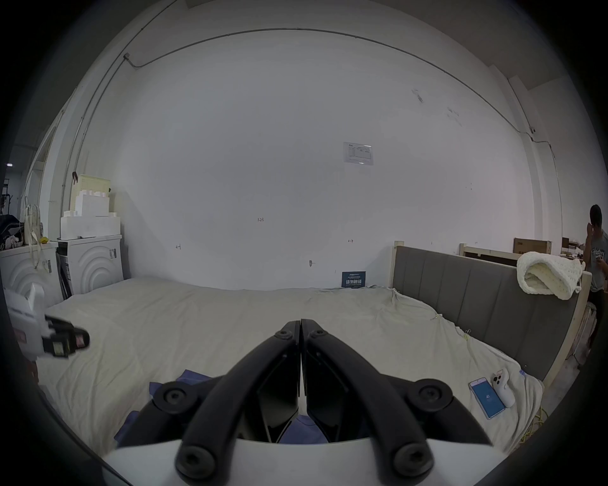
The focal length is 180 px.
What's the as-the-crow-flies distance from pixel (260, 265) to pixel (389, 134)? [cm] Number only.
141.4

How far apart, point to point, are pixel (241, 205) and pixel (299, 194)? [cm] Number only.
39.9

Estimate the distance from the camera to pixel (389, 134). [cm] Number only.
117.1

Report the depth value at pixel (350, 235). [cm] Number only.
121.4

